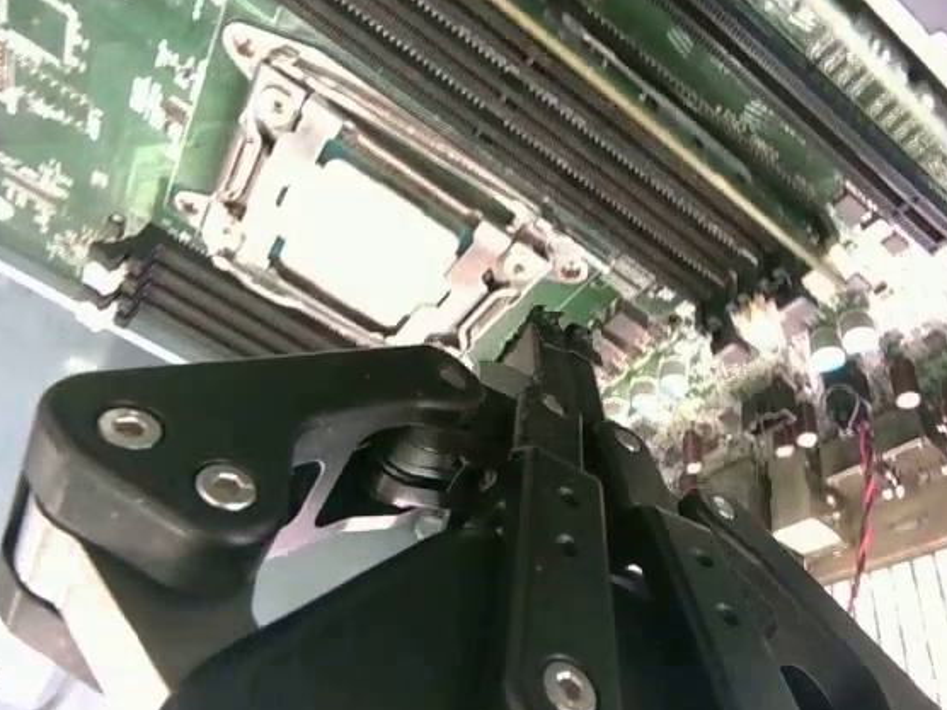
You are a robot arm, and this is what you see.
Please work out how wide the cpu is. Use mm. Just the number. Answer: 43
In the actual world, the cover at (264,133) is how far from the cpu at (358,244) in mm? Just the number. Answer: 35
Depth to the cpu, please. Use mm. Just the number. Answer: 179
